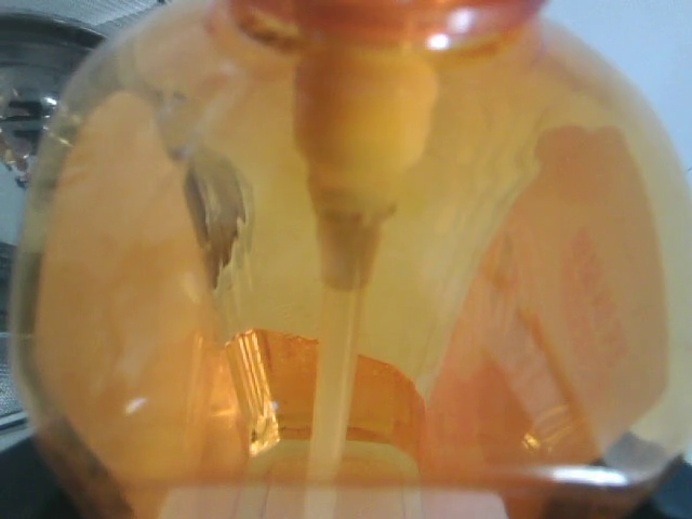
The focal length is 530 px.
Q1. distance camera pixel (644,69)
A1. 322 mm

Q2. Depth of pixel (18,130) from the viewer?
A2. 230 mm

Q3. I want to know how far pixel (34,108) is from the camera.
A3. 232 mm

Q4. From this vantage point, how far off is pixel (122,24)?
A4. 246 mm

